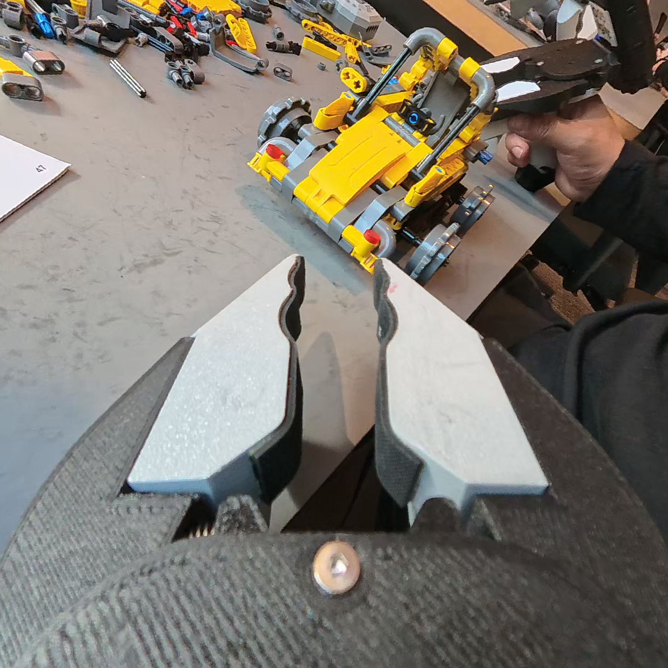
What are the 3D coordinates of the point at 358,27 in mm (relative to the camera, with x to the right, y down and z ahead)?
(29, -355, 409)

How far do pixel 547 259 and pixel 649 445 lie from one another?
1.086 metres

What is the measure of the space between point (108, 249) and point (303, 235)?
93mm

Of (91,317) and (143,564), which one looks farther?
(91,317)

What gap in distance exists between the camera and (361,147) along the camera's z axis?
0.609ft

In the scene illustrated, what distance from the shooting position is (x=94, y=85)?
0.201m

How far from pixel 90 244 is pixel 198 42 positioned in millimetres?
217

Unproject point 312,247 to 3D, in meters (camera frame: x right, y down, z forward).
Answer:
(-0.011, -0.048, 0.204)

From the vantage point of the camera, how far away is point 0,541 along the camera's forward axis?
3.95 inches

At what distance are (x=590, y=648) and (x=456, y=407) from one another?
0.038 meters

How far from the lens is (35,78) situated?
0.175 metres

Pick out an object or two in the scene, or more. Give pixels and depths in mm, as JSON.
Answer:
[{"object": "grey table", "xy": [120, 336], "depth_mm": 137}]

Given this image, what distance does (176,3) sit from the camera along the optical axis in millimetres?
285

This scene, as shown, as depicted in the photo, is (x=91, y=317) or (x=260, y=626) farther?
(x=91, y=317)

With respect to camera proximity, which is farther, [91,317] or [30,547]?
[91,317]

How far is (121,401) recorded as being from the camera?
0.081 m

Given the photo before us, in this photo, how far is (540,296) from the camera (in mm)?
442

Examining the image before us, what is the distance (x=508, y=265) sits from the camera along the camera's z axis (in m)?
0.283
